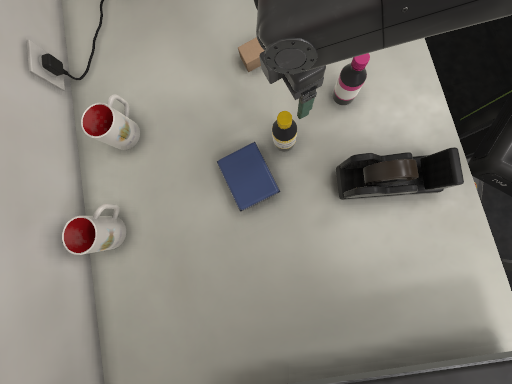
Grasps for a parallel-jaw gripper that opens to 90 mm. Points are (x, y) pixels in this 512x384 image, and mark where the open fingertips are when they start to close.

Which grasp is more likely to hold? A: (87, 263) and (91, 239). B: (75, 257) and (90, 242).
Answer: A

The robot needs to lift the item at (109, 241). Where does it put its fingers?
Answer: [[90, 214], [97, 253]]

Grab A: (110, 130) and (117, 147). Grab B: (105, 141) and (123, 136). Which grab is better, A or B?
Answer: A

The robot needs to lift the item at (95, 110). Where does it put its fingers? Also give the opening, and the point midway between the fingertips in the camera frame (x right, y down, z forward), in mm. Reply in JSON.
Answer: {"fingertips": [[98, 142], [117, 108]], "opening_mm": 90, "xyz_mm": [-346, -155, 546]}

